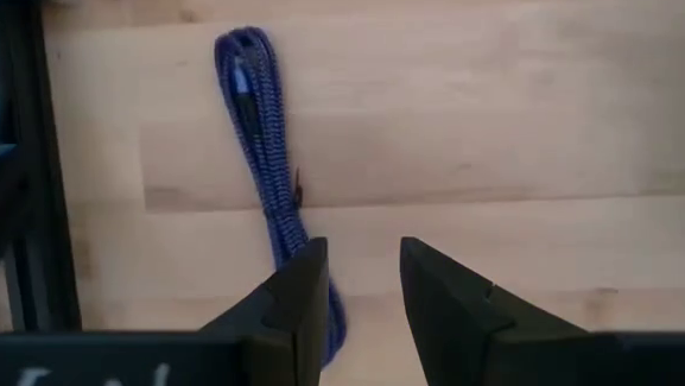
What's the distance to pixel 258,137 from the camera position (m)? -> 0.189 m
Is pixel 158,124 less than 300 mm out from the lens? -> Yes
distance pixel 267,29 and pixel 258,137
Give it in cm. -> 5.4 cm
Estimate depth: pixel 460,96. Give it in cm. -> 19.6 cm
